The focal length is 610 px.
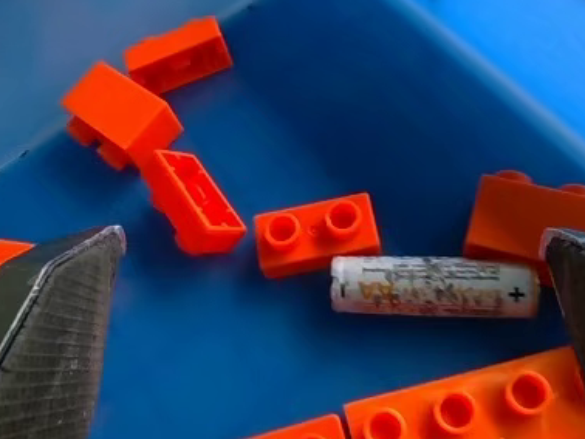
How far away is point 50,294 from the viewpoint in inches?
2.85

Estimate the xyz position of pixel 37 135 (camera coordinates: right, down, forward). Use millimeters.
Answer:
(-83, -27, 194)

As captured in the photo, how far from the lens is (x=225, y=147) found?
18.4 cm

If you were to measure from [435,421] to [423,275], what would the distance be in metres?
0.034

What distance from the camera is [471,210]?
0.165 meters

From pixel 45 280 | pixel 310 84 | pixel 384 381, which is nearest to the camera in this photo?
pixel 45 280

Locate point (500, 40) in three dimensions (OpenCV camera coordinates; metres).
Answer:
(0.057, -0.049, 0.169)

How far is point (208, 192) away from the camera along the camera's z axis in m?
0.169

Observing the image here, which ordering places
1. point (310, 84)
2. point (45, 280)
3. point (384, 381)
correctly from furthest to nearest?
point (310, 84)
point (384, 381)
point (45, 280)

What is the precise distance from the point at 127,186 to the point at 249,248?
0.044 metres

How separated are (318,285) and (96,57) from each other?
0.331 ft

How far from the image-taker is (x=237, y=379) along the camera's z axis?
156 mm

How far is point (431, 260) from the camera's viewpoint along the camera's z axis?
151 mm

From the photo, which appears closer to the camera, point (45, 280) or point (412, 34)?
point (45, 280)

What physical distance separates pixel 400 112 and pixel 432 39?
0.091 feet

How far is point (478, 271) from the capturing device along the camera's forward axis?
0.481 ft

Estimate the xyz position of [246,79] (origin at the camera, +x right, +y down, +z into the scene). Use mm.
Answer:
(-15, -45, 194)

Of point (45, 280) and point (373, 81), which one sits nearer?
point (45, 280)

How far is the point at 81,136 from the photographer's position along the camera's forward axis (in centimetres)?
18.7

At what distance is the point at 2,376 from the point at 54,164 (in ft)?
0.463

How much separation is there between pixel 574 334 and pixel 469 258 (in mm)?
59

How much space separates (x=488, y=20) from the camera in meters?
0.167
